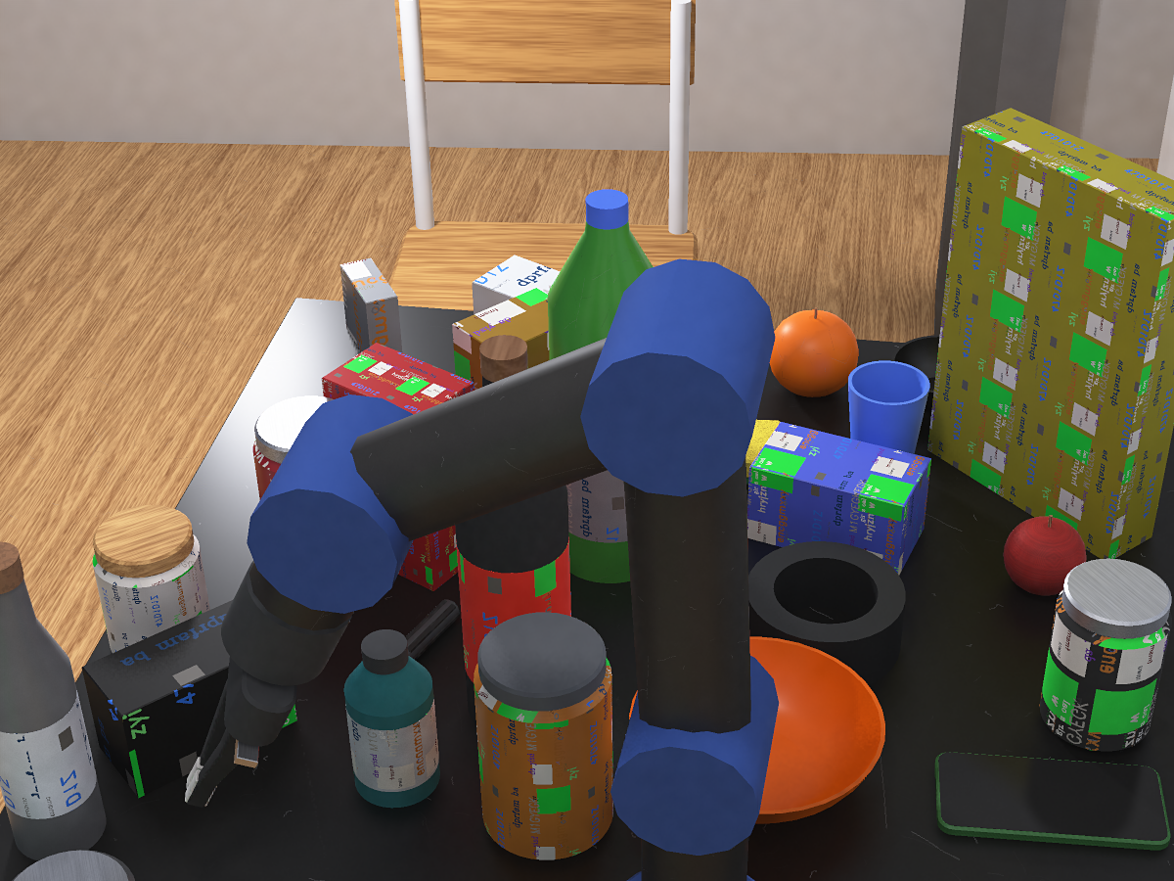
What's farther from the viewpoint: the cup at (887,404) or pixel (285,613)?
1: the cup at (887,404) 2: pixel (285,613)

1

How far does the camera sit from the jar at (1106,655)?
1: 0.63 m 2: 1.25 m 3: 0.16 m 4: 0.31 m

2

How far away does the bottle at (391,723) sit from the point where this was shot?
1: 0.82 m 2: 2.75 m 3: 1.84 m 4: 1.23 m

4

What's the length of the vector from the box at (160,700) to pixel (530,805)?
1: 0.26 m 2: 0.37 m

1

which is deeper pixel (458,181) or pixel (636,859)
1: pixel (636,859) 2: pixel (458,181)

2

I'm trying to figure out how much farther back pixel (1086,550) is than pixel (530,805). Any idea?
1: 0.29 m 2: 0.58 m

1

